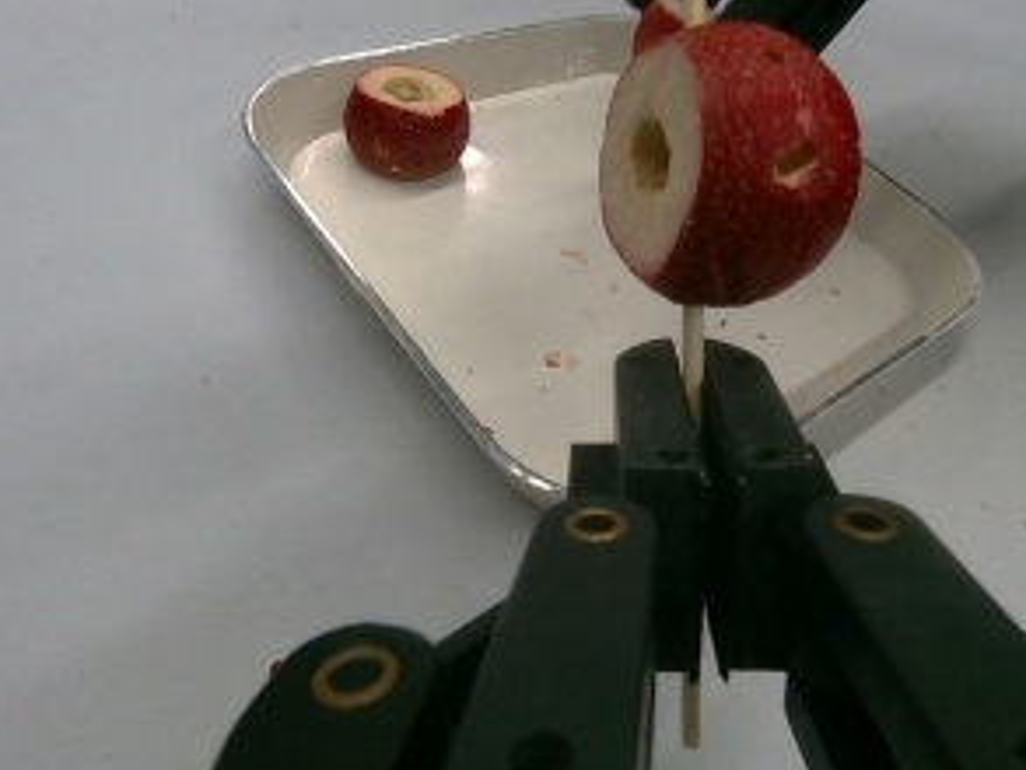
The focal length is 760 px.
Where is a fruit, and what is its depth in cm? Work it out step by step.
Location: (730, 159)
Endpoints: (730, 22), (730, 306)
Span in pixels = 306 - 22 = 284 px
Actual span: about 2.9 cm
Depth = focal length * actual span / span in pixels = 760 * 2.9 / 284 = 7.8 cm
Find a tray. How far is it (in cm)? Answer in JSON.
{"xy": [470, 250], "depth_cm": 18.4}
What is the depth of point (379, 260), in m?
0.175
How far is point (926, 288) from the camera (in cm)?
20.9
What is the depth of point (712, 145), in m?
0.071
